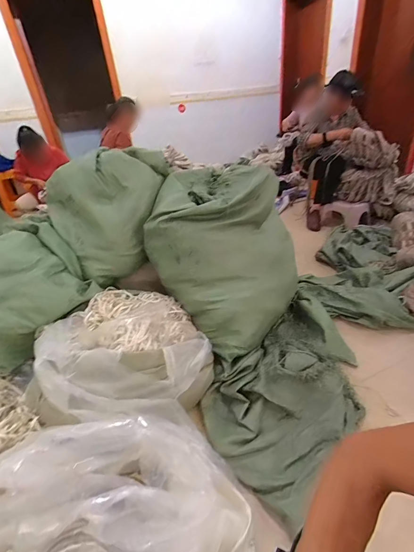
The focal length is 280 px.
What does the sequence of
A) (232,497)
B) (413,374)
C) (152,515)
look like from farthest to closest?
1. (413,374)
2. (232,497)
3. (152,515)

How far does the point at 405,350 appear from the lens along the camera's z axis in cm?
109.3

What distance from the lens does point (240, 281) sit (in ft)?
3.473

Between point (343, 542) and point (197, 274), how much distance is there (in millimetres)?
834

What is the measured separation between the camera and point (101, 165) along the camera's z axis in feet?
3.655

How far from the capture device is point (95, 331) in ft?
2.908

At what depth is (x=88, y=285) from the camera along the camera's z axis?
1.126 m

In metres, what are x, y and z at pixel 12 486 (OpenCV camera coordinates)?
(-0.406, 0.438, 0.587)

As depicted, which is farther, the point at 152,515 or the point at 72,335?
the point at 72,335

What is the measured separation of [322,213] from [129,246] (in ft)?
5.123

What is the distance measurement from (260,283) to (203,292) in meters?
0.222

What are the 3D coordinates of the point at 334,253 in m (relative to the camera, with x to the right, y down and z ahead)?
(0.703, -0.126, 1.550)

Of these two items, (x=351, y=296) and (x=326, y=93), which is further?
(x=326, y=93)

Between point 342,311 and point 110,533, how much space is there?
107.0 centimetres

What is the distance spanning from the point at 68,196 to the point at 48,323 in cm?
51.5

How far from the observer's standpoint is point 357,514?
280 millimetres

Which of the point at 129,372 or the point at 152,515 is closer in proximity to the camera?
the point at 152,515

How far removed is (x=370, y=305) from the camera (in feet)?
3.827

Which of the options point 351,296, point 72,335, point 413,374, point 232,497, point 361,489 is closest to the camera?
point 361,489

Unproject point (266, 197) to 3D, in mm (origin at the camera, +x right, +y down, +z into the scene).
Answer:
(222, -291, 1048)

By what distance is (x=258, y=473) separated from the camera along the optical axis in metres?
0.737

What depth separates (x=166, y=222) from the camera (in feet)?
3.297

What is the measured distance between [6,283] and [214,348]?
0.766 meters
